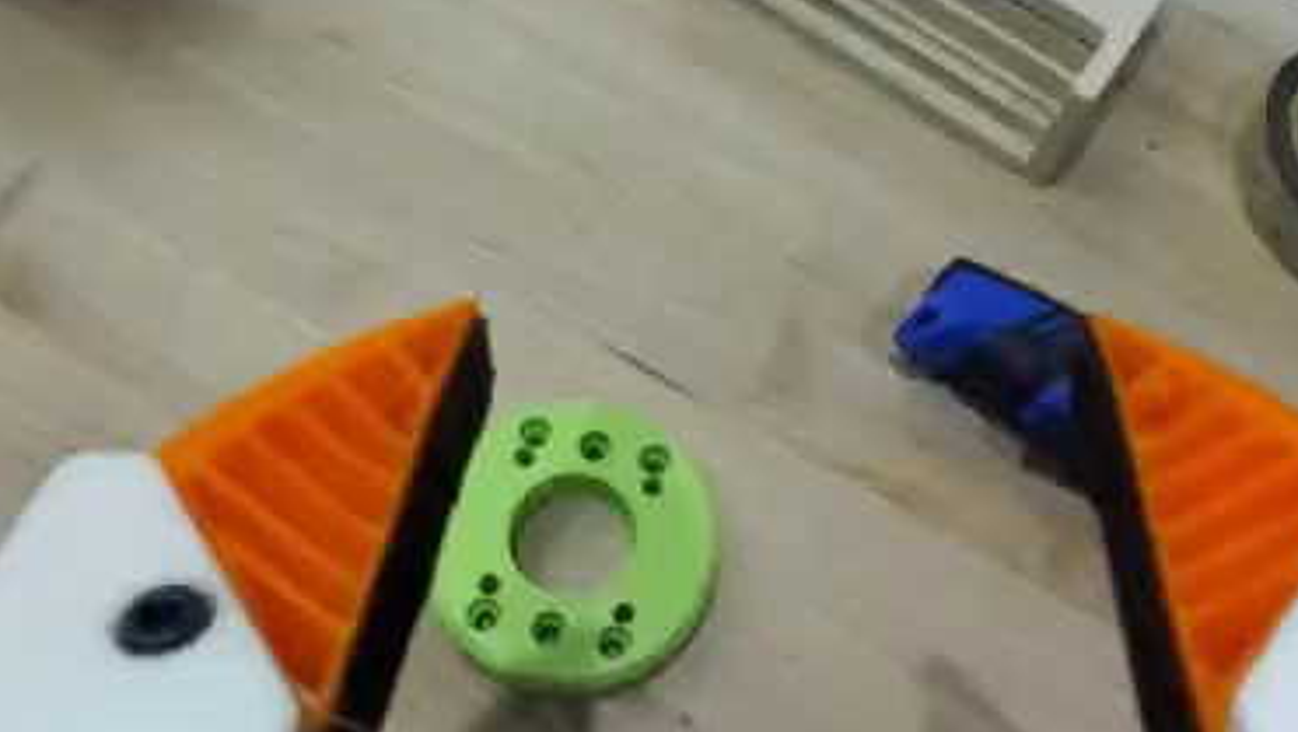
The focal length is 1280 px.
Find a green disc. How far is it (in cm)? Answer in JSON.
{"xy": [568, 642], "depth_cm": 36.5}
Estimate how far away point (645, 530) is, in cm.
38.4
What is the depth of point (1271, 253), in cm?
49.2
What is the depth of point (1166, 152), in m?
0.510
